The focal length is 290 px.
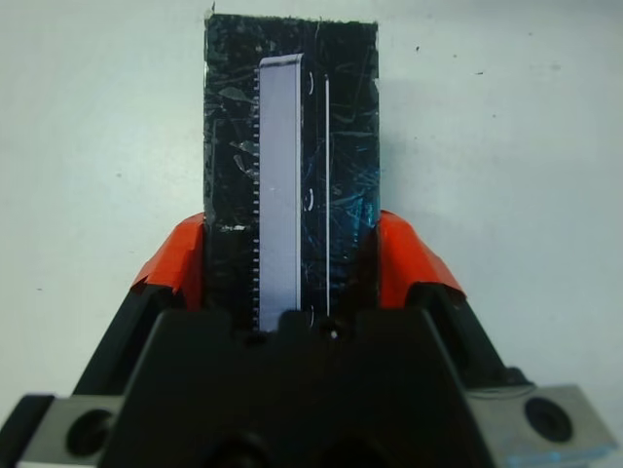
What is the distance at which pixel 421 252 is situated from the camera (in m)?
0.090

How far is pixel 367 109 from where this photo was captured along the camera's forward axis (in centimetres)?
10.3

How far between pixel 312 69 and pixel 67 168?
133 mm

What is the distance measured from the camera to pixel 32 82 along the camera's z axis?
0.498ft

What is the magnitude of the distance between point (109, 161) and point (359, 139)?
12.6 cm

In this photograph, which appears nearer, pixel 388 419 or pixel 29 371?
pixel 388 419

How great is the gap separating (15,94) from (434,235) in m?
0.232

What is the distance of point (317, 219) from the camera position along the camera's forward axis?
0.334 ft

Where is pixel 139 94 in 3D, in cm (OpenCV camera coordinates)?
(-8.0, -7.8, 15.2)

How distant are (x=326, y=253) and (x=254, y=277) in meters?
0.026

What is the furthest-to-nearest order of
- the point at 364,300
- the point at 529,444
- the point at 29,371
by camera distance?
1. the point at 29,371
2. the point at 364,300
3. the point at 529,444

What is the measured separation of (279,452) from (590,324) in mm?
179

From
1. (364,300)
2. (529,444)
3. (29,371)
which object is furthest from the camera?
(29,371)

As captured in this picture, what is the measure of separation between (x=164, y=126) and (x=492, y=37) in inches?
7.01

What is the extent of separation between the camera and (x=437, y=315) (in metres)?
0.075

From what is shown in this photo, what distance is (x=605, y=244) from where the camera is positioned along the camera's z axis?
142mm

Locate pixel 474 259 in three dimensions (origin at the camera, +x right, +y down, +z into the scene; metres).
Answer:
(0.090, 0.007, 0.145)

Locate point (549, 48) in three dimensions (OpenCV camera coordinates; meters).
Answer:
(0.136, -0.104, 0.150)

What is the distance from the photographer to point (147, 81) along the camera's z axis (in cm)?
15.2

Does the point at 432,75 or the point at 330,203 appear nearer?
the point at 330,203

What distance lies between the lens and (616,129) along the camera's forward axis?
0.476 ft

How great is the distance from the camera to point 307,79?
4.04 inches

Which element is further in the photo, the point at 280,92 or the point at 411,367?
the point at 280,92
